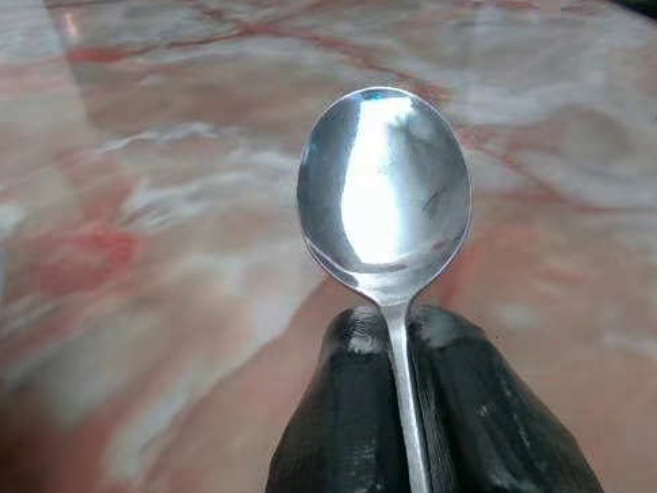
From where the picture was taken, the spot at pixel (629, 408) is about 13.4 cm away.
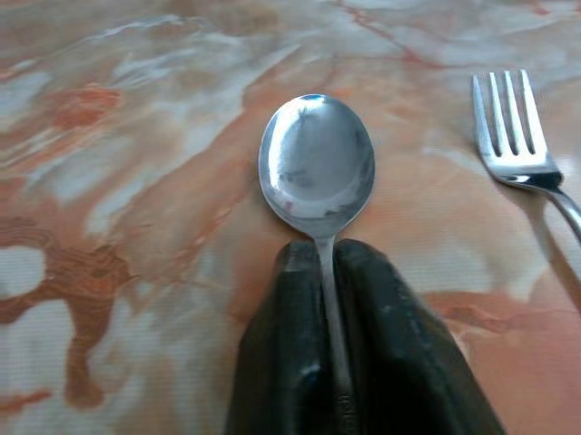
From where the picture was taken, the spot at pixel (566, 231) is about 11.2 cm away.
